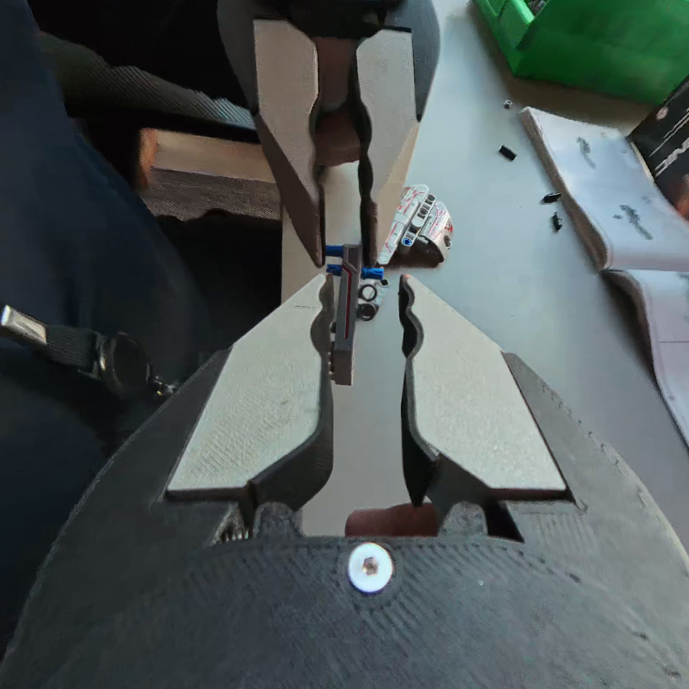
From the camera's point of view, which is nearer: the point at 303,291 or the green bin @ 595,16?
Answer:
the point at 303,291
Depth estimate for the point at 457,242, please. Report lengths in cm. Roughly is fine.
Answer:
approx. 25 cm
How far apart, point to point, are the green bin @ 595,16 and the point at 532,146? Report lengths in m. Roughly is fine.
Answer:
approx. 0.15 m
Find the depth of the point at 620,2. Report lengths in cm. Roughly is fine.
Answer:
approx. 31 cm
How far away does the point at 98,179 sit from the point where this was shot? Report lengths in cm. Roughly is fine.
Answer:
approx. 19 cm
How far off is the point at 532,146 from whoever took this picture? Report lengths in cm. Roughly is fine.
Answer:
approx. 33 cm
